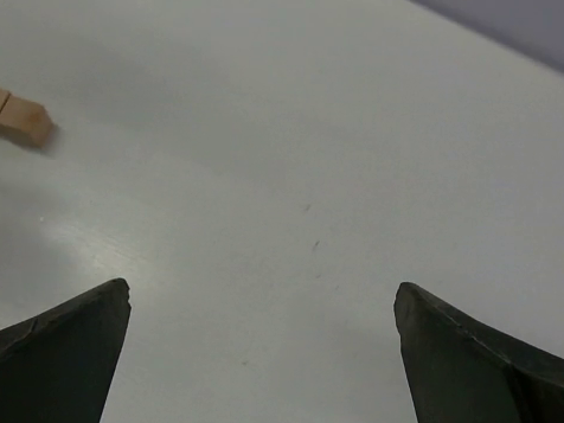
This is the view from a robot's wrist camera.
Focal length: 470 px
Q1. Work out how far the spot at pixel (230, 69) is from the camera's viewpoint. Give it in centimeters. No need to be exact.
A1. 48 cm

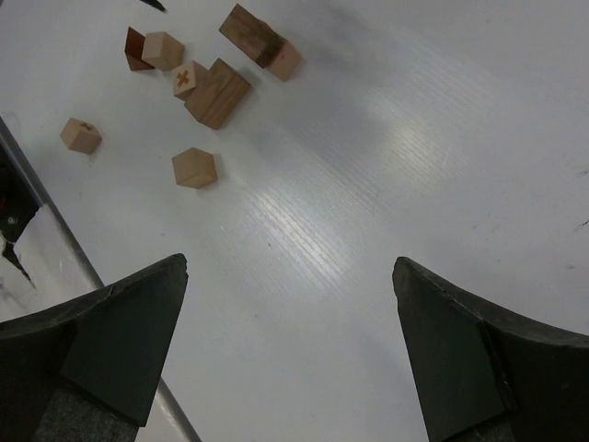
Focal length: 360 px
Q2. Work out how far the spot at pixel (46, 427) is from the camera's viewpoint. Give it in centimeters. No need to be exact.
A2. 7 cm

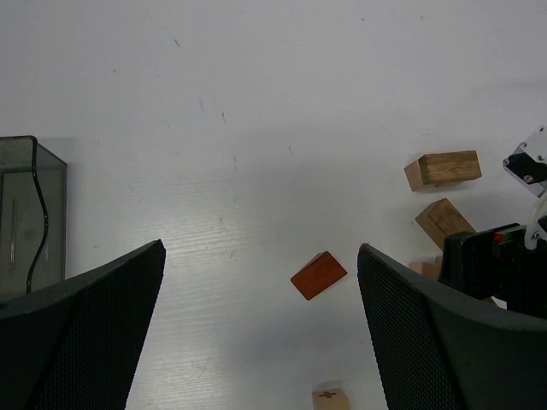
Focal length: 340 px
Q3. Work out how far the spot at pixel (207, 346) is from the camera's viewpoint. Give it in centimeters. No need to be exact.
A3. 34 cm

